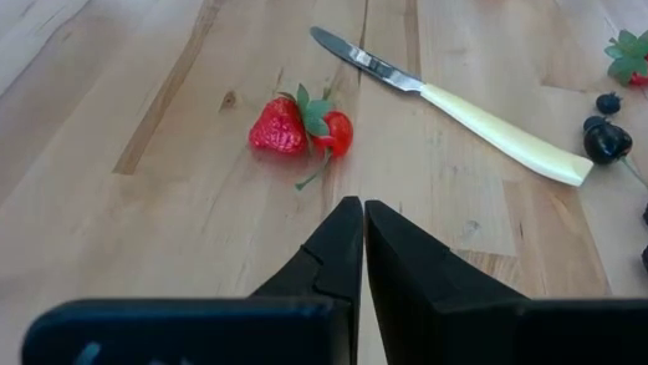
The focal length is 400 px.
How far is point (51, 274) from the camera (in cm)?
18.1
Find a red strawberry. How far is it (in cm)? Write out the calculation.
Location: (277, 133)
Edge pixels: (277, 97), (277, 151)
Span in pixels = 151 - 97 = 54 px
Actual span ≈ 3.0 cm
Depth = focal length * actual span / span in pixels = 400 * 3.0 / 54 = 22.2 cm
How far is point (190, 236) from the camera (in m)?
0.20
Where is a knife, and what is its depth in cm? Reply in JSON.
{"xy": [551, 161], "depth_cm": 22.9}
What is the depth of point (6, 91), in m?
0.26
